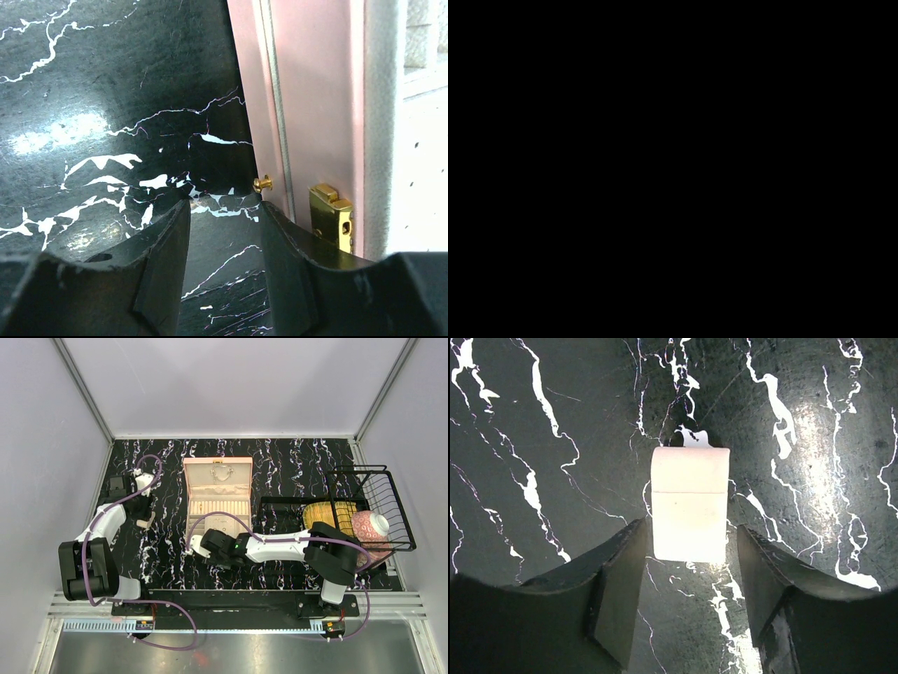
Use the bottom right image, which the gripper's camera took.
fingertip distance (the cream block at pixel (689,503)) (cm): 2.4
